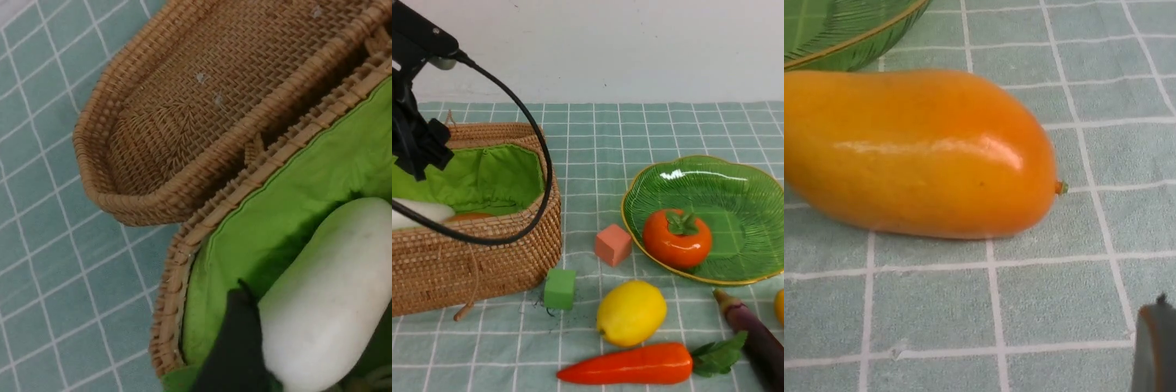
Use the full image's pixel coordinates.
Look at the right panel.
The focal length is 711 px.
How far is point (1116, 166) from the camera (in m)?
0.32
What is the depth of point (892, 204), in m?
0.26
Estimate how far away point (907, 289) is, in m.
0.27
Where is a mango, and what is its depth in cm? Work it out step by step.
Location: (910, 153)
Opposite edges: (910, 70), (910, 234)
Span in pixels = 234 - 70 = 164 px
Real span ≈ 6.3 cm
Distance = focal length × real span / span in pixels = 711 × 6.3 / 164 = 27.3 cm
